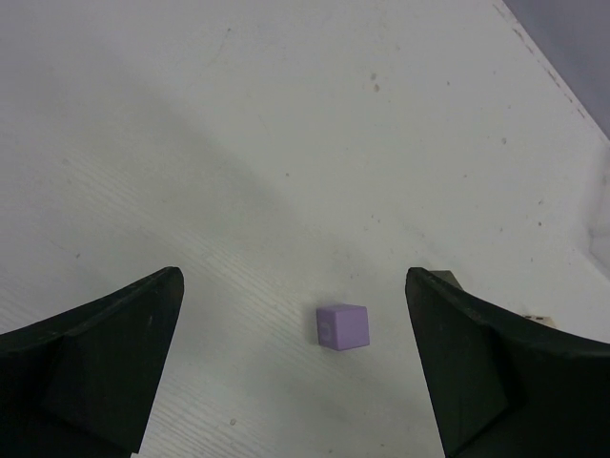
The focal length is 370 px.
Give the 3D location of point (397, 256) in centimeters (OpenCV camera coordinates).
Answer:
(8.0, 2.2, 34.2)

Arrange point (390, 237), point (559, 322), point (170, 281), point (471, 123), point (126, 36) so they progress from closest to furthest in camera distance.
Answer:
point (170, 281) < point (126, 36) < point (390, 237) < point (471, 123) < point (559, 322)

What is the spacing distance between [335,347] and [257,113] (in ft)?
0.629

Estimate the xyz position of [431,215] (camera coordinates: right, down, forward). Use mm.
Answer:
(119, -17, 366)

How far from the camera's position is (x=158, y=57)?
10.55 inches

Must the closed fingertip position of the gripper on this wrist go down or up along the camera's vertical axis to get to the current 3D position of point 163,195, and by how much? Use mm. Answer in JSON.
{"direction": "up", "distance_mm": 50}

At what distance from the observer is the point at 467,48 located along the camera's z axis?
41.8 centimetres

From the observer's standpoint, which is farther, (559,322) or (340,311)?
(559,322)

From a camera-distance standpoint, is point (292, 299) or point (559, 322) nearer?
point (292, 299)

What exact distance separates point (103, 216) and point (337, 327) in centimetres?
17.8

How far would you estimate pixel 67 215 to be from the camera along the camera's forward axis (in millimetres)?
231

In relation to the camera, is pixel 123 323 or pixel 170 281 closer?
pixel 123 323

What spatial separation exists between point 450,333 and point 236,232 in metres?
0.205

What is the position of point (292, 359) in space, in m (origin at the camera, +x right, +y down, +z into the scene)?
(-0.014, 0.098, 0.286)

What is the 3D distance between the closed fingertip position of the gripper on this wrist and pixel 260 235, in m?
0.143

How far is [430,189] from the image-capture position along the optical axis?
1.211 feet

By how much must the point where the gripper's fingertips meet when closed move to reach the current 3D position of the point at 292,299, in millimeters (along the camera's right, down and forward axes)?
(-7, 28, 143)

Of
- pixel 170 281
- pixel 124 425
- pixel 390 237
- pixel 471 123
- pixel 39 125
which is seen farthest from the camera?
pixel 471 123

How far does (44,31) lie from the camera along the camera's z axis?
23.7 cm

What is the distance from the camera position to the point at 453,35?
41.0cm

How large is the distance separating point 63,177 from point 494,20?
48.9cm

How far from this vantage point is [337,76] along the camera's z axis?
0.336 meters

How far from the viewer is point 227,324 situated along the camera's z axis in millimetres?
267

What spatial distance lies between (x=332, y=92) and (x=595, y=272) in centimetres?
41.9

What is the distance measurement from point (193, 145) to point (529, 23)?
0.465 m

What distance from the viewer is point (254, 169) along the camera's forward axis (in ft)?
0.953

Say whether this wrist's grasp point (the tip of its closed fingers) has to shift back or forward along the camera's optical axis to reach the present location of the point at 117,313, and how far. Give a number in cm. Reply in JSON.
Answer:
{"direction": "back", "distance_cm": 3.6}
